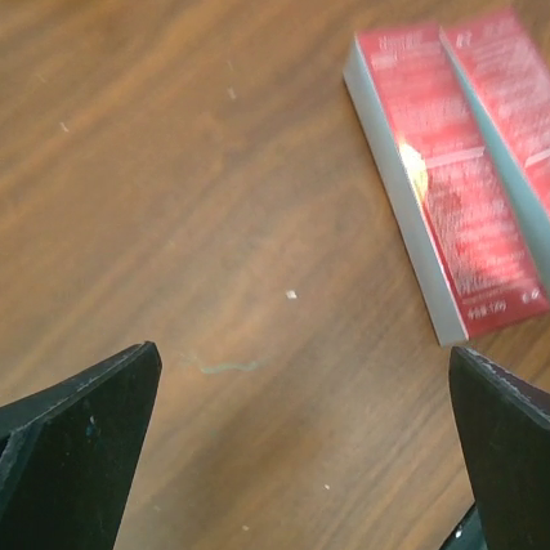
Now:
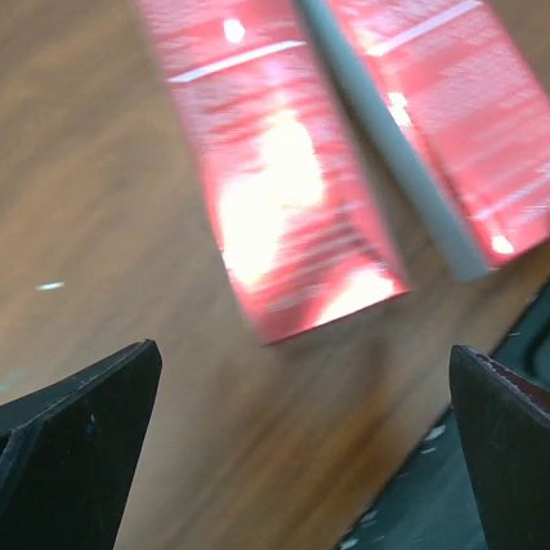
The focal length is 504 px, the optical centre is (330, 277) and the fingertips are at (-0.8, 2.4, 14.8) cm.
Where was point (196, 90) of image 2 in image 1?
[423, 177]
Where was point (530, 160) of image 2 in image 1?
out of view
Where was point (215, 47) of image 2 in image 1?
[434, 151]
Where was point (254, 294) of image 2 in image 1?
[462, 305]
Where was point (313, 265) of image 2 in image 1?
[498, 290]
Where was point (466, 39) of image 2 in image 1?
out of view
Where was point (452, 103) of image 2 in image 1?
out of view
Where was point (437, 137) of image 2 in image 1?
out of view
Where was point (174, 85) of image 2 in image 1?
[408, 173]
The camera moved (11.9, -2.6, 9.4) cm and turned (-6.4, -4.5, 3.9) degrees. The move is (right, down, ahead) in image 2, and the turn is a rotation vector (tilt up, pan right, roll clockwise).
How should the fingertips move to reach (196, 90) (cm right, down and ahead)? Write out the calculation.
Same point in image 1: (423, 177)
Lens distortion: small
With the camera's turn undone = (423, 177) rotated by (6.4, 4.5, -3.9) degrees = (459, 107)
Disparity in x = 459 − 196 = 263 px
Pixels from centre = 459 − 330 = 129 px
Depth = (focal length × move right − pixels from centre × move ahead) / disparity = (504 × 11.9 − 129 × 9.4) / 263 = (5997.6 − 1212.6) / 263 = 4785 / 263 = 18.2 cm
Right of the camera = (x − centre x) × depth / focal length = (196 − 330) × 18.2 / 504 = -4.8 cm
Down from the camera = (y − centre y) × depth / focal length = (90 − 277) × 18.2 / 504 = -6.8 cm
From the fingertips = (right, down, depth) − fingertips = (-4.8, -6.8, 18.2) − (-0.8, 2.4, 14.8) = (-4.0, -9.2, 3.4) cm
Is that point where the fingertips would close? no
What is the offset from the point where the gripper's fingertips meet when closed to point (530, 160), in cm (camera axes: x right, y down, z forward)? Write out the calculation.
Same point in image 1: out of view, so can't triangulate
Estimated depth ≈ 18.5 cm
Right of the camera = (x − centre x) × depth / focal length = (530 − 330) × 18.5 / 504 = 7.3 cm
Down from the camera = (y − centre y) × depth / focal length = (160 − 277) × 18.5 / 504 = -4.3 cm
From the fingertips = (right, down, depth) − fingertips = (7.3, -4.3, 18.5) − (-0.8, 2.4, 14.8) = (8.1, -6.7, 3.7) cm
Is that point where the fingertips would close? no
